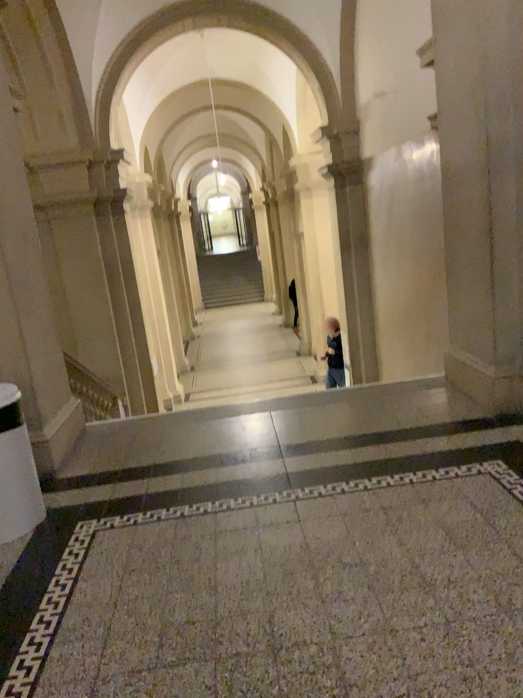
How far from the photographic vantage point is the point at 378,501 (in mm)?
2768

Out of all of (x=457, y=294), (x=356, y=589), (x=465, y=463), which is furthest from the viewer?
(x=457, y=294)

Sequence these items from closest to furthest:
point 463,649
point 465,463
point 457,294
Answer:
point 463,649
point 465,463
point 457,294

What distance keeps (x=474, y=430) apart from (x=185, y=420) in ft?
6.48

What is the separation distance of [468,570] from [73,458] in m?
2.54

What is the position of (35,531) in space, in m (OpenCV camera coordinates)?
(-1.14, 0.96, 2.92)

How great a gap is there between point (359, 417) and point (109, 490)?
1.68 metres

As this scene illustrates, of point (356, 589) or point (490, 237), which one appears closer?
point (356, 589)

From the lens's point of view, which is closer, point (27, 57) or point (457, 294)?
point (457, 294)

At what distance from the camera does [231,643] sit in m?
1.97

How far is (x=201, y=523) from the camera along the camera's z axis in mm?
2781

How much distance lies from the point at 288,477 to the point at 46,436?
1.64m

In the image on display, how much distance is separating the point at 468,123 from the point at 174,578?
308 cm

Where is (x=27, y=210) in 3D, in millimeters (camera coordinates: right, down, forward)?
(-1501, -846, 3730)

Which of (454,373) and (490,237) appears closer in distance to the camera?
(490,237)

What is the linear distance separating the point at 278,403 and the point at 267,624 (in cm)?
228

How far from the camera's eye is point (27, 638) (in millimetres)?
2121

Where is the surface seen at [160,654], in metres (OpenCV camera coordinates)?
(-0.34, 1.06, 1.97)

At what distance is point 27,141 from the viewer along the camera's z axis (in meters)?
4.17

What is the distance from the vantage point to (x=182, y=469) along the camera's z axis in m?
3.44

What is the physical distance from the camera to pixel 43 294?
373cm

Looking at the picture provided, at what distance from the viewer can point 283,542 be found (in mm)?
2533

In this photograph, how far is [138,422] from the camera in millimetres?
4309
